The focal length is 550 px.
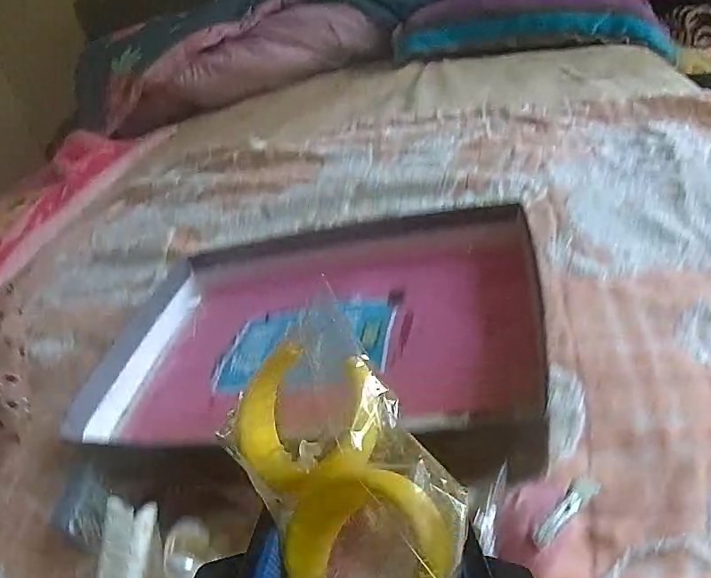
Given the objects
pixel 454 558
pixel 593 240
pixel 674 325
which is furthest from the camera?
pixel 593 240

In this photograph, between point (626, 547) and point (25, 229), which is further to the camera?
point (25, 229)

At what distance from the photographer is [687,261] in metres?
0.35

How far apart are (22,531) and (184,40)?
51.44 inches

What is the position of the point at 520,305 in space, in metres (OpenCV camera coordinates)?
(0.109, 0.009, 0.353)

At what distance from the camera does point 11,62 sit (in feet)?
7.82

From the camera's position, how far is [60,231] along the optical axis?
868mm

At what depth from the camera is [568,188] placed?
1.611 ft

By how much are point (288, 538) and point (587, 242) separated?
14.61 inches

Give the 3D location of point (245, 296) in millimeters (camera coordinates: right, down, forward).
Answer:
(-95, 5, 467)

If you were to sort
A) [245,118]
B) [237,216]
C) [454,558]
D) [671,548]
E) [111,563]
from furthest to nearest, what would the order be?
[245,118], [237,216], [111,563], [671,548], [454,558]

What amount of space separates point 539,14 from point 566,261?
92.0 cm

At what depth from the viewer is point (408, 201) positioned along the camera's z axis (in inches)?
21.36

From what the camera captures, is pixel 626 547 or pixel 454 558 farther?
pixel 626 547

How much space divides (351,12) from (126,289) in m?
1.03

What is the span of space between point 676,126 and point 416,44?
725 mm

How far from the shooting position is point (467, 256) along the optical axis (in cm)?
41.9

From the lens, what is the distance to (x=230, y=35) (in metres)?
1.33

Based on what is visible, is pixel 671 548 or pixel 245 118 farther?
pixel 245 118

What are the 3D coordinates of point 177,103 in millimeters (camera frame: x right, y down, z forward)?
(-475, -515, 1373)

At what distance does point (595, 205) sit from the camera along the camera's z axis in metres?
0.45

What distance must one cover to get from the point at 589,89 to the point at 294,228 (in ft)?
1.78

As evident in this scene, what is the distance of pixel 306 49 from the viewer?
4.298 ft
